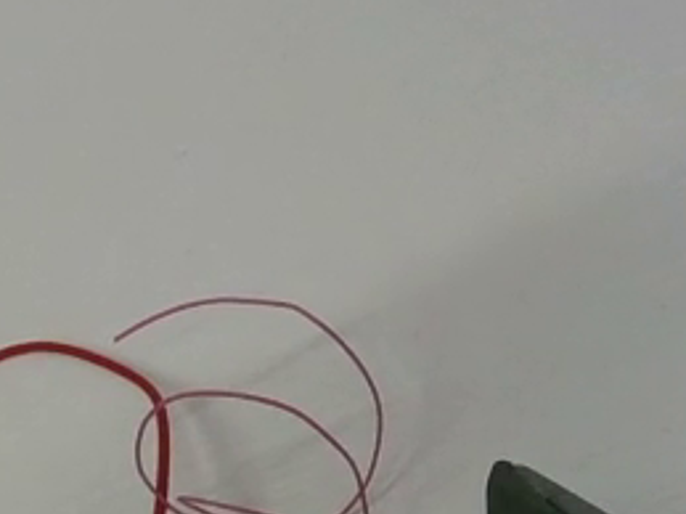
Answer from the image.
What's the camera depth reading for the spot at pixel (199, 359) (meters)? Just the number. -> 0.302
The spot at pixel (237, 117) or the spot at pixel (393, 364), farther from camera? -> spot at pixel (237, 117)
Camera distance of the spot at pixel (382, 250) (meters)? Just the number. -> 0.292
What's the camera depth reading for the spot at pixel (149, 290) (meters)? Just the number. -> 0.316
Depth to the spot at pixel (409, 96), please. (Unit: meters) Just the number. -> 0.306
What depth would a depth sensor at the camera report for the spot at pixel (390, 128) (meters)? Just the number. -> 0.305
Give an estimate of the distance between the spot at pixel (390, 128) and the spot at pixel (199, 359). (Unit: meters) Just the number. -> 0.085
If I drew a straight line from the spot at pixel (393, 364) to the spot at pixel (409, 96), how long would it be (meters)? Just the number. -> 0.078
